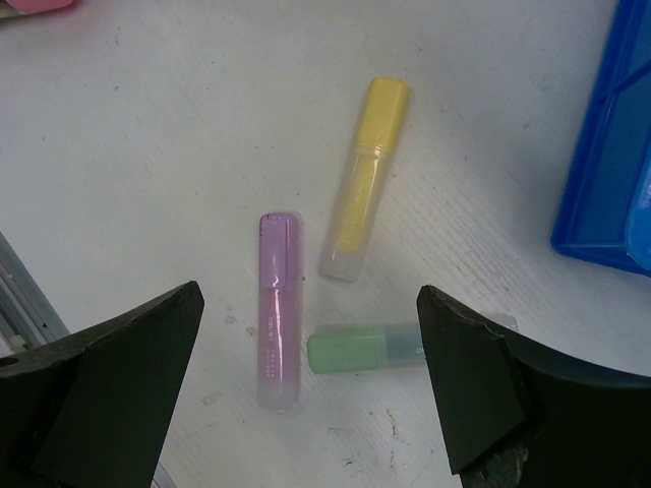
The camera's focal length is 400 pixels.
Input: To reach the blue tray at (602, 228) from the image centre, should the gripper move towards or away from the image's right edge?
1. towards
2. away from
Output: 1
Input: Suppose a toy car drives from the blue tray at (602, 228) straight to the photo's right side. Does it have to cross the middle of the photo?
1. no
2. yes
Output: 1
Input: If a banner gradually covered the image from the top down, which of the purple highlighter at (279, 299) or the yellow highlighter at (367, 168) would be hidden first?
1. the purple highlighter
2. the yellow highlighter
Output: 2
